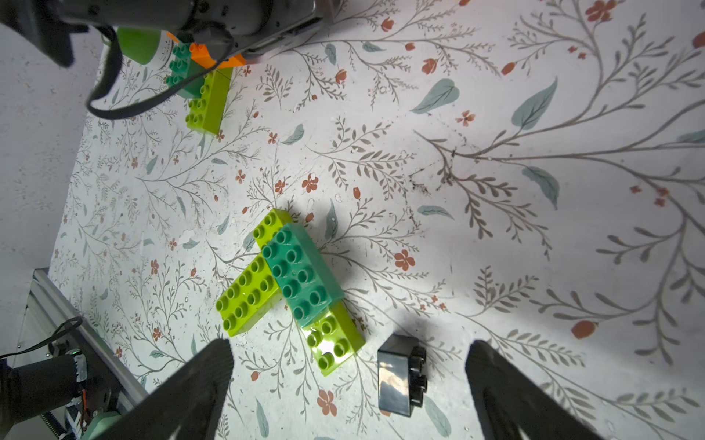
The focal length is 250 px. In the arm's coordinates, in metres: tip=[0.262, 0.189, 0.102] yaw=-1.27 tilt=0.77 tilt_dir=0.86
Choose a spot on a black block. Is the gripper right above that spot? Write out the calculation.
Black block: at (400, 353)
Spot straight below the gripper: (409, 312)
Gap right in the picture ≈ 0.001 m
Gap up in the picture ≈ -0.017 m
Picture right, in the arm's axes = (cos(yaw), sin(yaw)) = (cos(-1.27), sin(-1.27)) = (0.296, -0.955)
Picture up, in the arm's axes = (-sin(yaw), cos(yaw)) = (0.955, 0.296)
Move = gap right × picture right + gap up × picture up = 0.001 × (0.296, -0.955) + (-0.017) × (0.955, 0.296) = (-0.016, -0.006) m
New position = tip + move = (0.262, 0.189) + (-0.016, -0.006) = (0.246, 0.183) m
Distance to move = √((-0.016)² + (-0.006)²) = 0.017 m
Lined up (within 0.02 m)? 0.017 < 0.02, so yes
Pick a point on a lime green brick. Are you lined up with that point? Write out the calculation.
Lime green brick: at (253, 294)
Spot straight below the gripper: (409, 312)
Gap right in the picture ≈ -0.106 m
Gap up in the picture ≈ 0.009 m
Picture right, in the arm's axes = (cos(yaw), sin(yaw)) = (cos(-1.27), sin(-1.27)) = (0.296, -0.955)
Picture up, in the arm's axes = (-sin(yaw), cos(yaw)) = (0.955, 0.296)
Move = gap right × picture right + gap up × picture up = -0.106 × (0.296, -0.955) + 0.009 × (0.955, 0.296) = (-0.023, 0.104) m
New position = tip + move = (0.262, 0.189) + (-0.023, 0.104) = (0.239, 0.293) m
Distance to move = √((-0.023)² + 0.104²) = 0.107 m
Lined up (within 0.02 m)? 0.107 ≥ 0.02, so no
